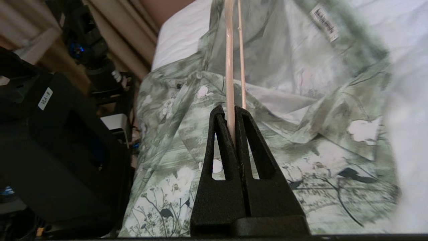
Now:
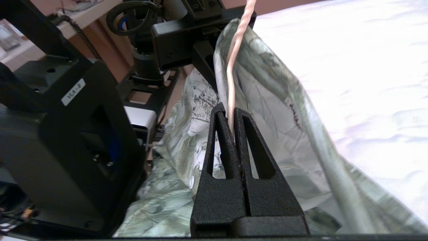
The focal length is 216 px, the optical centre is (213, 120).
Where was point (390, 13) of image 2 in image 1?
out of view
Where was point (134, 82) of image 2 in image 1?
[96, 98]
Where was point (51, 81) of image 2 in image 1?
[24, 93]
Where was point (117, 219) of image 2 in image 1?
[122, 207]
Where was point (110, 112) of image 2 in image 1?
[82, 114]
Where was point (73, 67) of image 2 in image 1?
[37, 79]
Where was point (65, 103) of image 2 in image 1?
[42, 108]
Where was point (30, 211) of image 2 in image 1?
[42, 228]
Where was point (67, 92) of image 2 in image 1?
[40, 99]
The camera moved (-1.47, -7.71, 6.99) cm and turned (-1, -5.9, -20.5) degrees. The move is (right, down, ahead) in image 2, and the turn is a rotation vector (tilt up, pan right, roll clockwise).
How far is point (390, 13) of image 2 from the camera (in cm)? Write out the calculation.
Same point in image 1: out of view, so can't triangulate
Depth by eye ≈ 52.6 cm
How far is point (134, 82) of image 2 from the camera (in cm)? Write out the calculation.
Same point in image 1: (96, 98)
Lens distortion: small
With the camera's turn undone = (96, 98) rotated by (1, 5.9, 20.5) degrees = (137, 61)
Disparity in y = 61 - 82 = -21 px
Pixels from centre = 61 - 120 = -59 px
Depth = (focal length · move down - pixels from centre · move ahead) / disparity = (216 · (-7.71) - (-59) · 6.99) / (-21) = (-1665.36 - (-412.41)) / (-21) = -1252.95 / (-21) = 59.7 cm
